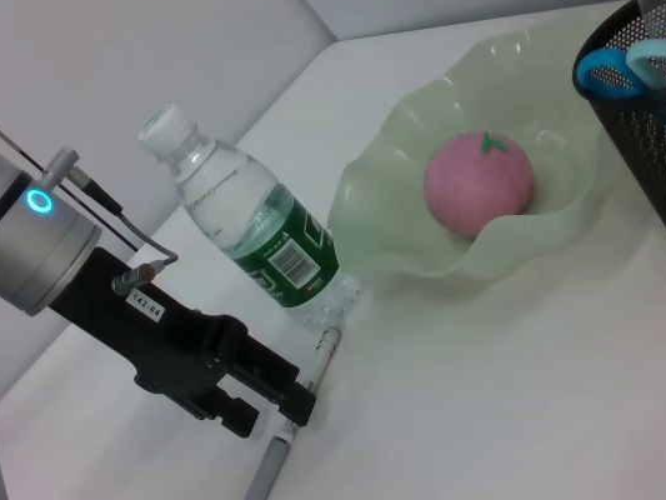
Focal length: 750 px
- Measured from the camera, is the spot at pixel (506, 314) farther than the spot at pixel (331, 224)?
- no
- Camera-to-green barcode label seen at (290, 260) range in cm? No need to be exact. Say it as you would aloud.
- forty-nine centimetres
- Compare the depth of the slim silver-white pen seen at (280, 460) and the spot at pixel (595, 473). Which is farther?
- the slim silver-white pen seen at (280, 460)
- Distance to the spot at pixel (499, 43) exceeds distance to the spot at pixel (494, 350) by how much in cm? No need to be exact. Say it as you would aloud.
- eleven centimetres
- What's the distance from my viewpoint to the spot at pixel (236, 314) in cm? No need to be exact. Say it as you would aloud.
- sixty-two centimetres
